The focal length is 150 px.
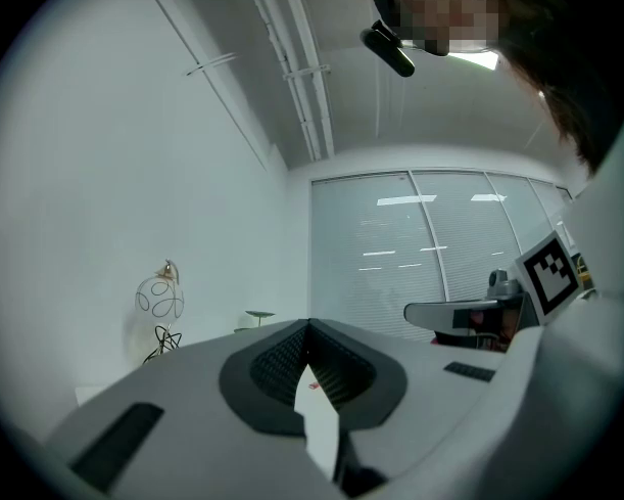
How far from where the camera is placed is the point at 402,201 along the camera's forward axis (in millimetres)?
1354

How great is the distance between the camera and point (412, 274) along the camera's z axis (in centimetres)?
113.1

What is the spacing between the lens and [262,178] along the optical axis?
3.837 feet

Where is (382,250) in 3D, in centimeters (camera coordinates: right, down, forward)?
(59.9, 0.2, 125.1)

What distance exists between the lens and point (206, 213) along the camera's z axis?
2.042 ft

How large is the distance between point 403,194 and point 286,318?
5.242 ft

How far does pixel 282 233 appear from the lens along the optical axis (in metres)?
1.481

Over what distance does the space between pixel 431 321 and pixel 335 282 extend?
1137 millimetres

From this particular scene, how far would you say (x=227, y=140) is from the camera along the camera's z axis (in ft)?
2.382

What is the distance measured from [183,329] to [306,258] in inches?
40.45

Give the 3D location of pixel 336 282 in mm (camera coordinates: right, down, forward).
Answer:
(201, 269, 1245)

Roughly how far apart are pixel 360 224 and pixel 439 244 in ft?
2.441

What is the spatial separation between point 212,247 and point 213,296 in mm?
228

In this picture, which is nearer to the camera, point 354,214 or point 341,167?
point 354,214

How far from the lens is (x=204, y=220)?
610 mm

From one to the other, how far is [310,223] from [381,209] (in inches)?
27.26

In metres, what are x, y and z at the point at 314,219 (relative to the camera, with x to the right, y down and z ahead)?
(0.021, -0.302, 1.495)

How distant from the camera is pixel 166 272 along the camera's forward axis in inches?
12.28

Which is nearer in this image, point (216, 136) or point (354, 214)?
point (216, 136)

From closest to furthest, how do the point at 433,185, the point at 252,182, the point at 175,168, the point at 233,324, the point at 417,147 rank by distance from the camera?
the point at 175,168 < the point at 233,324 < the point at 252,182 < the point at 433,185 < the point at 417,147

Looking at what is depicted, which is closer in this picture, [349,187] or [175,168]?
[175,168]

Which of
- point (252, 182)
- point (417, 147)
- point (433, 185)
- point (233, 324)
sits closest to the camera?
point (233, 324)

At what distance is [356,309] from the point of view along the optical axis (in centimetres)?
114.4
